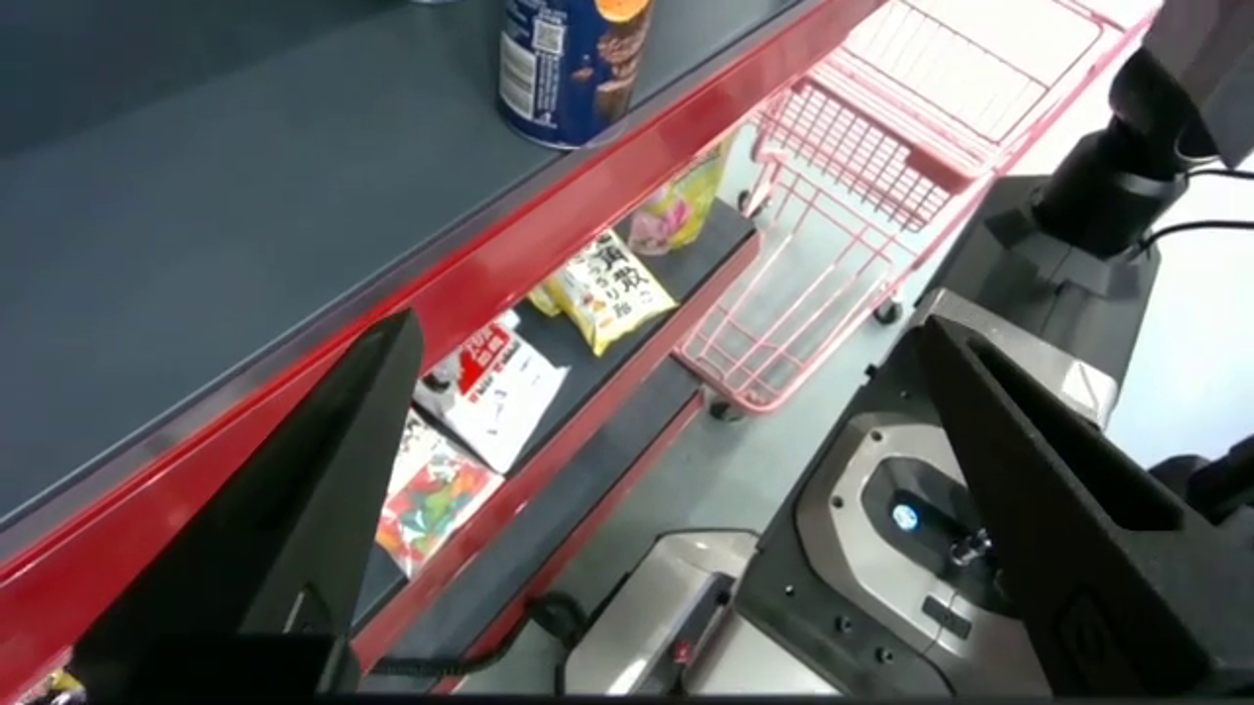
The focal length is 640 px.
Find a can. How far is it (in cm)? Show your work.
Position in the image: (573, 40)
Edge pixels: (500, 74), (635, 74)
Span in pixels = 635 - 500 = 135 px
Actual span ~ 6.2 cm
Depth = focal length * actual span / span in pixels = 640 * 6.2 / 135 = 29.4 cm
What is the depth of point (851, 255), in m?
1.59
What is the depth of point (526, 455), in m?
0.67
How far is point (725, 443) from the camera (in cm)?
134.4
